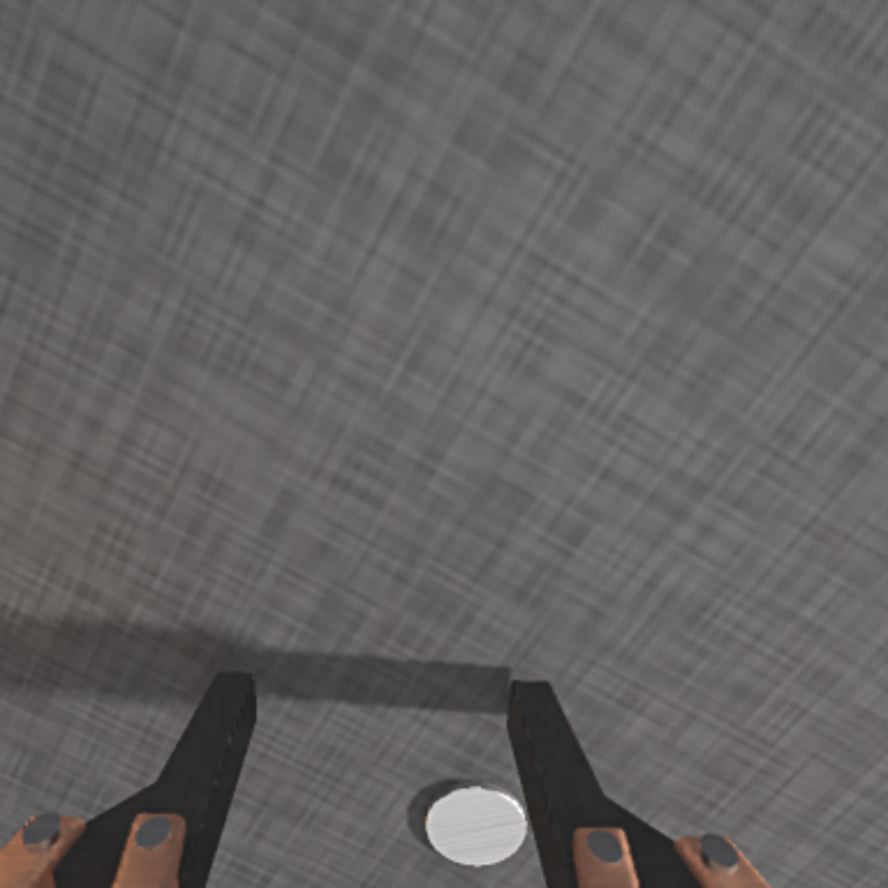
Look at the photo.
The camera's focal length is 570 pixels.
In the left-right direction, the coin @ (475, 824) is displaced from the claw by 2.0 cm to the right.
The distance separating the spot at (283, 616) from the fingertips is 2.6 cm.
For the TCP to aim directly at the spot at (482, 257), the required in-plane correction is 1.6 cm to the right and 8.3 cm up.
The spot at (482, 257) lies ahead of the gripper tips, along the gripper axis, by 0.5 cm.
